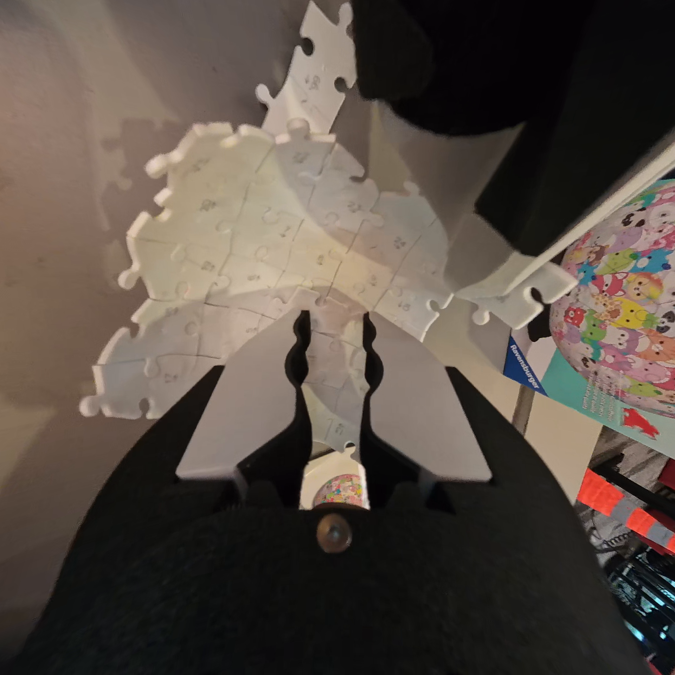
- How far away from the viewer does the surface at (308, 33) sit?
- about 115mm
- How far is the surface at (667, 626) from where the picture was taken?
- about 2505mm
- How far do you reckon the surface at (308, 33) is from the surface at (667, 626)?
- about 4633mm
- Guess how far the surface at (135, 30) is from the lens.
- about 98mm
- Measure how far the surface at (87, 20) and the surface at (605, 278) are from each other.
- about 261mm
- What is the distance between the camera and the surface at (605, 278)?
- about 167mm
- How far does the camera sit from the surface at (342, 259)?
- about 118mm
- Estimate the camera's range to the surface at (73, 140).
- about 101mm
